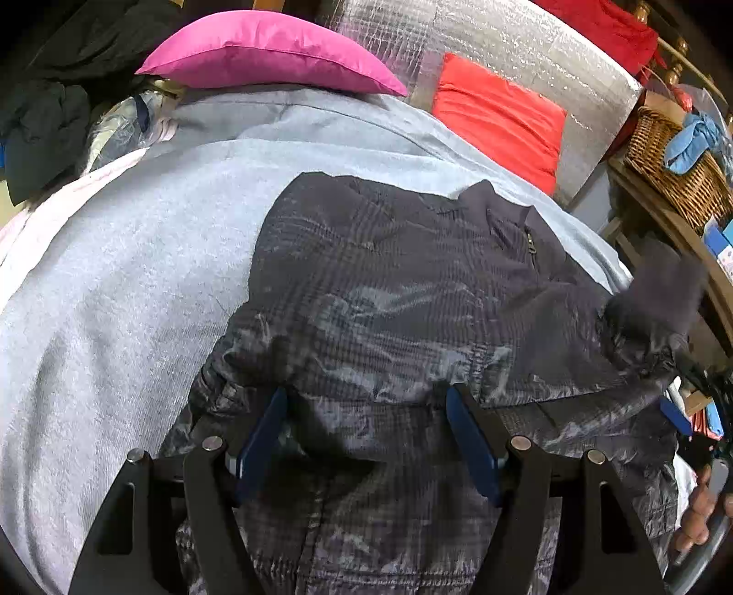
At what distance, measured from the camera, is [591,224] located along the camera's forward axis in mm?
792

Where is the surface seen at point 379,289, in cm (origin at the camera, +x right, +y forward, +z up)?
(0.6, 12.8, 1.1)

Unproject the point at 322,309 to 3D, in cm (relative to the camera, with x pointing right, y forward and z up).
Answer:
(-1.7, 11.3, 0.2)

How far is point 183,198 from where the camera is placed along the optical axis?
0.210 metres

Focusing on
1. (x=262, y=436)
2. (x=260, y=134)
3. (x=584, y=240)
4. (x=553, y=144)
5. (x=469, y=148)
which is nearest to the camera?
(x=262, y=436)

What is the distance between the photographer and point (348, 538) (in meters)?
0.094

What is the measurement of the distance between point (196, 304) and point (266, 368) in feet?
0.299

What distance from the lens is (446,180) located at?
0.350 m

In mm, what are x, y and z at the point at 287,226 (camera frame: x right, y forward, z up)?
(-44, 149, 49)

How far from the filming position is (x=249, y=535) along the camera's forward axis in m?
0.082

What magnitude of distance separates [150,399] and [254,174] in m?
0.244

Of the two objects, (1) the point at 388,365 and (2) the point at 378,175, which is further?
(2) the point at 378,175

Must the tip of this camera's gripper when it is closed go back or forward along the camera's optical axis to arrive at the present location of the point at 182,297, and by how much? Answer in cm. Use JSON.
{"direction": "forward", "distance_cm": 2.3}

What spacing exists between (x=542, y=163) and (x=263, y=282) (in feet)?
2.506

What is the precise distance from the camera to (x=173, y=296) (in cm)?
15.2

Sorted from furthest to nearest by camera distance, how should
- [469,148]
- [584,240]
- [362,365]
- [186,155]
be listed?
[469,148], [584,240], [186,155], [362,365]

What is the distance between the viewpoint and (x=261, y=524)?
0.087m

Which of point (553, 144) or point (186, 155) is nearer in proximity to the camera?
point (186, 155)

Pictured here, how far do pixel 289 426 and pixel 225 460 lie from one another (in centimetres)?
4.5

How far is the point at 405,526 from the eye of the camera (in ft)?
0.337

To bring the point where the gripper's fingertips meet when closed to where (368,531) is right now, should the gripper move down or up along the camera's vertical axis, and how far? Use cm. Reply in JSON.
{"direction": "down", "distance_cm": 6.2}

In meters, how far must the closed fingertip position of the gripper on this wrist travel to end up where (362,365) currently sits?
0.027

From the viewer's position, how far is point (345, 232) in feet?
0.511

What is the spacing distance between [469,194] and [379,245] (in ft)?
0.690

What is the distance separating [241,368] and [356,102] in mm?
438

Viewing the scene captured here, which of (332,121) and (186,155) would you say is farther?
(332,121)

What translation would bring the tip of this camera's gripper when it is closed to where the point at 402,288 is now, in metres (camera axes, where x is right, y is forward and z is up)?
(0.018, 0.003, 0.047)
